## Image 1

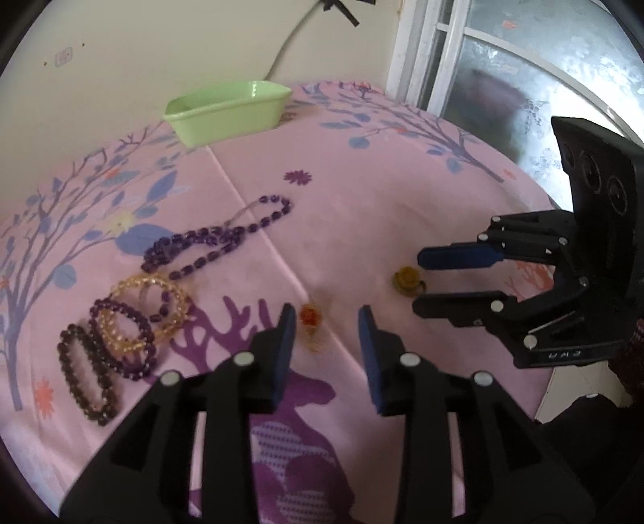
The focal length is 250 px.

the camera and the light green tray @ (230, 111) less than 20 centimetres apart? no
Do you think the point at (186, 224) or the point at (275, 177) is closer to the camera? the point at (186, 224)
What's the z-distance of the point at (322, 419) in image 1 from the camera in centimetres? 10.3 centimetres
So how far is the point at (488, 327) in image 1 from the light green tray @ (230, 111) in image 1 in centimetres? 31.8 centimetres
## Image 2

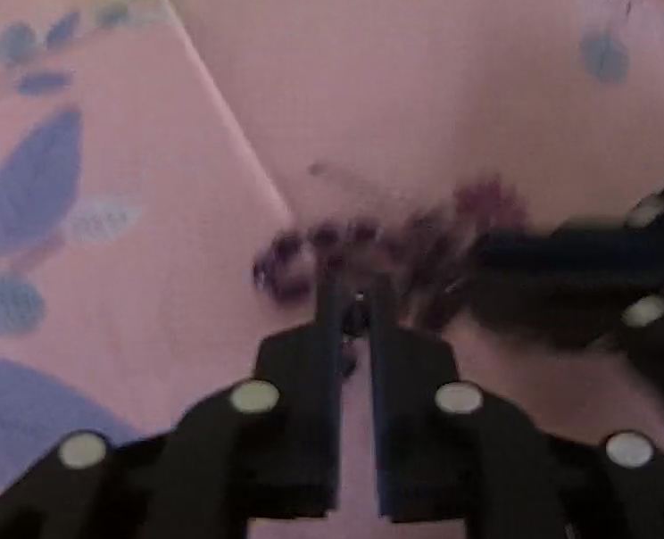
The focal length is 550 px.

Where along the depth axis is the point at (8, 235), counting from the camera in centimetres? 13.8 centimetres
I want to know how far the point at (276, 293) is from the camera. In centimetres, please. 14.5 centimetres
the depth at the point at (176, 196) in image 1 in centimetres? 19.5 centimetres
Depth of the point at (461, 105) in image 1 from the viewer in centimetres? 47.4 centimetres
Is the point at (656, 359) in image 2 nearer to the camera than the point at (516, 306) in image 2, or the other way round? the point at (656, 359) in image 2
